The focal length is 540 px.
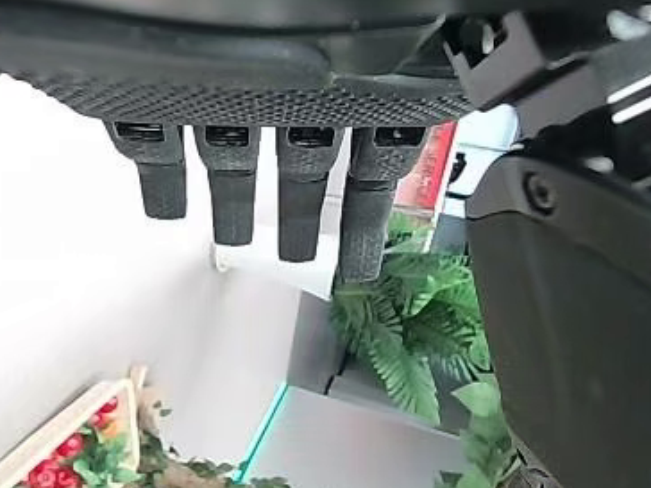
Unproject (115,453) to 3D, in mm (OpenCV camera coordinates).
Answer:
(-496, 493, 1203)

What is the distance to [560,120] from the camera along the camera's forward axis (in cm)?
6.7

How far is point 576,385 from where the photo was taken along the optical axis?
8.2cm

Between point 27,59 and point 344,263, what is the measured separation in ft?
0.413

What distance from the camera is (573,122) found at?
0.218ft

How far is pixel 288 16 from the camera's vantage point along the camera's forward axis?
2.15 inches

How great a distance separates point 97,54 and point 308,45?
0.023 metres

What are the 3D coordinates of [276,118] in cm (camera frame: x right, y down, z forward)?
(-0.8, -2.0, 8.9)

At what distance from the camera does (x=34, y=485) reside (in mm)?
1030

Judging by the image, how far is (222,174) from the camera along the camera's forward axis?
14.9 cm

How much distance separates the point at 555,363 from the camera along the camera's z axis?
0.084m

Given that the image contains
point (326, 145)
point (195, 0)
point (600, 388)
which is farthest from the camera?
point (326, 145)

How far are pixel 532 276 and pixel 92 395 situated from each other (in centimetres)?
137.2

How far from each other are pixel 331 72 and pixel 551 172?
28 mm

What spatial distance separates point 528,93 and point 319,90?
0.083 ft

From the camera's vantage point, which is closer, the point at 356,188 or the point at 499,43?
the point at 499,43

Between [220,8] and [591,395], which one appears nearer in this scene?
[220,8]

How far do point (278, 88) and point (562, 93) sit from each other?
32 mm

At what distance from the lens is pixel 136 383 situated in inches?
58.70

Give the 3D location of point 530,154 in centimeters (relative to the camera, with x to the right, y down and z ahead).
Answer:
(2.4, -1.1, 7.1)

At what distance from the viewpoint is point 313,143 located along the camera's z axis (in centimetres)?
11.8

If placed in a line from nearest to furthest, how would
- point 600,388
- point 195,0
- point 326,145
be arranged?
point 195,0
point 600,388
point 326,145

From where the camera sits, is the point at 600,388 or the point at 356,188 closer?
the point at 600,388
